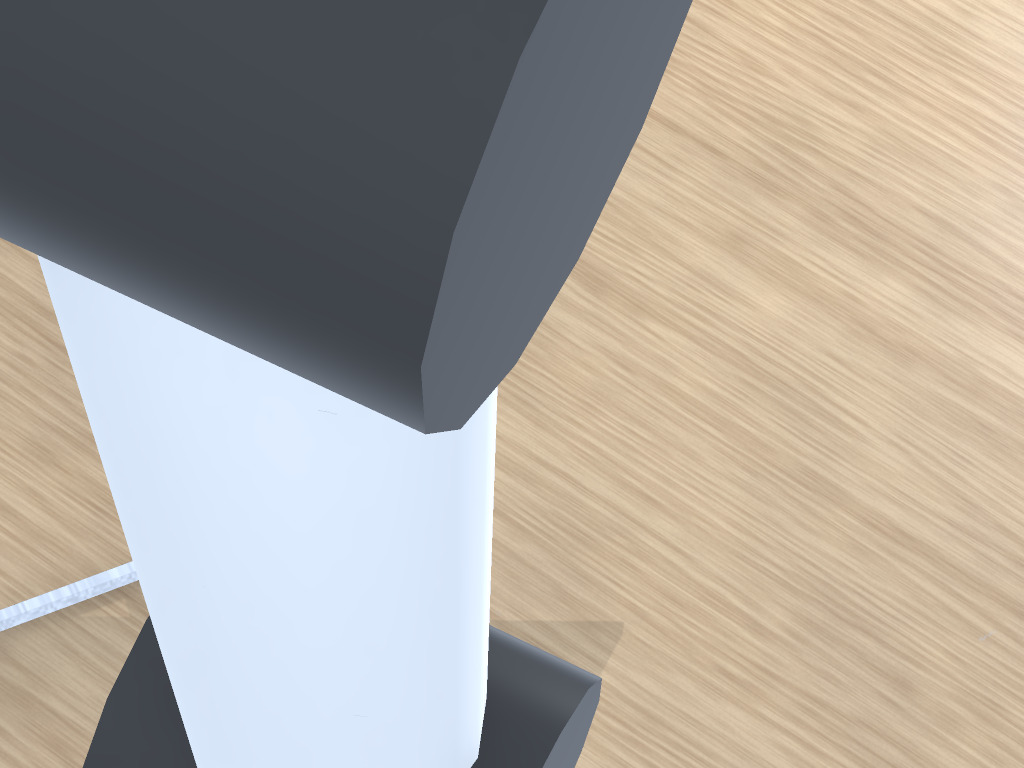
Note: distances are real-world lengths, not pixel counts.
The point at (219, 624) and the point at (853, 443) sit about 16 in from each other.
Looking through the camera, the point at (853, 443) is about 31 in away.
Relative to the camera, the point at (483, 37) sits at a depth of 9 in.
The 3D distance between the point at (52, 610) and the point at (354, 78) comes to 20 in.
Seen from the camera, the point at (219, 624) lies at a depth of 15 in.
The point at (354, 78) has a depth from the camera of 9 in.
